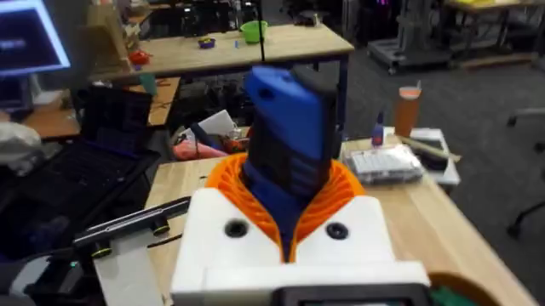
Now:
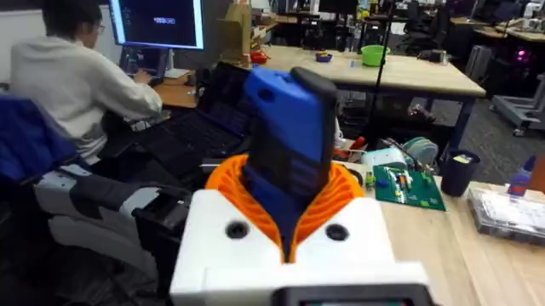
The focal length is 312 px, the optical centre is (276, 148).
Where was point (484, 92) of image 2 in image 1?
[354, 48]
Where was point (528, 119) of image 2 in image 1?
[396, 58]
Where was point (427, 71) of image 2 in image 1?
[305, 37]
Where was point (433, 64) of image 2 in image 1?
[309, 28]
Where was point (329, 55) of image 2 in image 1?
[212, 40]
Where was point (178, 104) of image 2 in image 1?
[59, 135]
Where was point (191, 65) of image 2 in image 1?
[62, 82]
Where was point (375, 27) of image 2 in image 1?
[248, 3]
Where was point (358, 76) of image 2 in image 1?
[245, 56]
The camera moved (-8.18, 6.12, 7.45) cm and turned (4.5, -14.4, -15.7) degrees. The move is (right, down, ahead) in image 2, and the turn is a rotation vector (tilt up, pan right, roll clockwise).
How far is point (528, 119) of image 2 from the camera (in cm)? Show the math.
In image 1: (396, 58)
Lens distortion: small
Without the rotation = (396, 58) rotated by (-4.5, 14.4, 15.7) degrees = (515, 124)
Disparity in x = 515 - 528 = -13 px
Pixels from centre = 515 - 276 = 239 px
Depth = (focal length * move right - pixels from centre * move ahead) / disparity = (312 * (-8.18) - 239 * 7.45) / (-13) = (-2552.16 - 1780.55) / (-13) = -4332.71 / (-13) = 333.3 cm
